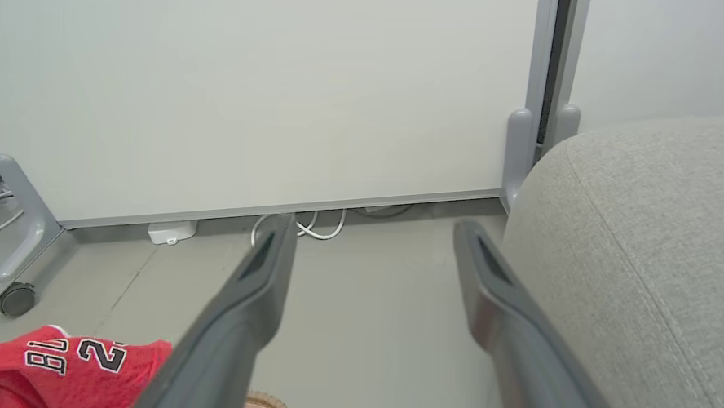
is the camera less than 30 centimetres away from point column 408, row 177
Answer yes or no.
no
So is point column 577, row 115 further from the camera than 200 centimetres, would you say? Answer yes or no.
no
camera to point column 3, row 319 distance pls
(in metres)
approx. 0.738 metres
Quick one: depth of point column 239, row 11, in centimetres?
approx. 58.4 centimetres
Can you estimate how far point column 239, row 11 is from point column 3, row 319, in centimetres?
approx. 71.4 centimetres
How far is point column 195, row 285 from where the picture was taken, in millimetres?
approx. 753 millimetres
